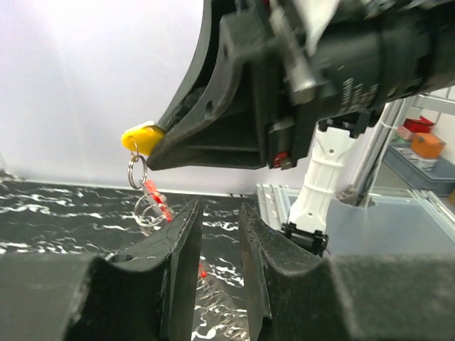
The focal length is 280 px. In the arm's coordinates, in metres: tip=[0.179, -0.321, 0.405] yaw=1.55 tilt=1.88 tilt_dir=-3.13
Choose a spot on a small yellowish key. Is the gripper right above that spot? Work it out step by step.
Small yellowish key: at (141, 138)
Where the gripper would land: (218, 207)
Error right in the image: about -0.050 m
Error up in the image: about 0.038 m
Image right, in the arm's axes = (cos(yaw), sin(yaw)) = (cos(1.55), sin(1.55)) = (0.021, 1.000)
Image up, in the arm's axes = (-sin(yaw), cos(yaw)) = (-1.000, 0.021)
Move = error right * image right + error up * image up = -0.050 * (0.021, 1.000) + 0.038 * (-1.000, 0.021) = (-0.039, -0.049) m
New position = tip + move = (0.179, -0.321) + (-0.039, -0.049) = (0.140, -0.370) m
Length of the move = sqrt((-0.039)^2 + (-0.049)^2) = 0.063 m
Lined up (within 0.02 m)? 0.063 >= 0.02, so no
